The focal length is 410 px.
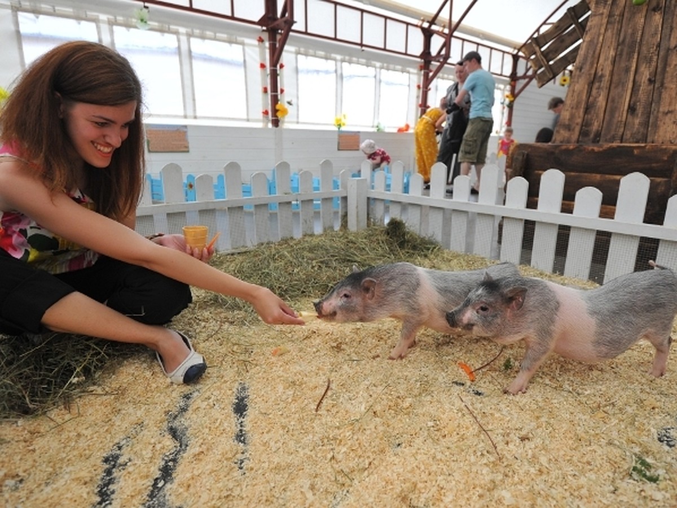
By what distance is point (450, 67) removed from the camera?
10.1m

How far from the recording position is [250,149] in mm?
7125

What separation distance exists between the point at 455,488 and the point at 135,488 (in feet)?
2.90

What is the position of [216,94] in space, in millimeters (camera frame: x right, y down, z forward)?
(-1990, -2597, 6742)

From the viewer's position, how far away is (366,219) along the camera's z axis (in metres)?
3.95

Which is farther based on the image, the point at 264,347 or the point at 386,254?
the point at 386,254

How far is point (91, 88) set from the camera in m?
1.32

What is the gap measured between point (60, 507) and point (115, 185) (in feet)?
3.82

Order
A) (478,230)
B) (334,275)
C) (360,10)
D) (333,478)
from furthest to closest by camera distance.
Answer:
(360,10), (478,230), (334,275), (333,478)

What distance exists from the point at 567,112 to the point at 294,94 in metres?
5.33

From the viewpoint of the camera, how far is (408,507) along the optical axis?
3.53 feet

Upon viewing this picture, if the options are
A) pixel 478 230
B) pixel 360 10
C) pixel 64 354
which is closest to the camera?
pixel 64 354

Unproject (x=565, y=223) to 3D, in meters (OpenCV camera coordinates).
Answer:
(1.50, -0.20, 2.73)

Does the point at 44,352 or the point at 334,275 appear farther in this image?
the point at 334,275

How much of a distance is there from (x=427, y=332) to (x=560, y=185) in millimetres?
1476

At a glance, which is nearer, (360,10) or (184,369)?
(184,369)

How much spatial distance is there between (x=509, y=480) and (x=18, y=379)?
1.69 m

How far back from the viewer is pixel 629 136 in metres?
2.97

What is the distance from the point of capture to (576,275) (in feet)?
9.17

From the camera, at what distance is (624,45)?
3.05 meters

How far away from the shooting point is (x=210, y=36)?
253 inches

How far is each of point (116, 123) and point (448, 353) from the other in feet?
5.22

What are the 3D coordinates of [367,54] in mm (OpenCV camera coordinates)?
(586, -4022, 8344)
